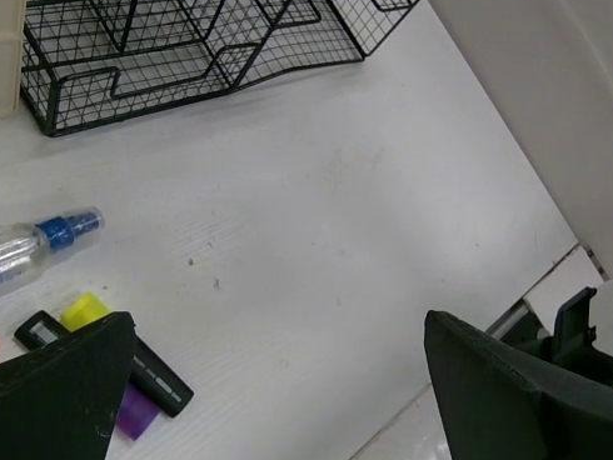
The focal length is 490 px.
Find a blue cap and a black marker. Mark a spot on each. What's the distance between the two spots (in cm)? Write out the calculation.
Blue cap: at (58, 233), depth ≈ 32.7 cm
Black marker: at (160, 379), depth ≈ 33.7 cm
Gap in the image plane ≈ 12.0 cm
Depth gap = 33.7 − 32.7 = 1.0 cm
Distance = √(gap in the image plane² + depth gap²) = √(12.0² + 1.0²) = 12.0 cm
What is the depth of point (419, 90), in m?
0.647
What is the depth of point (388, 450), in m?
0.425
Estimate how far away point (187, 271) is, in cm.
39.0
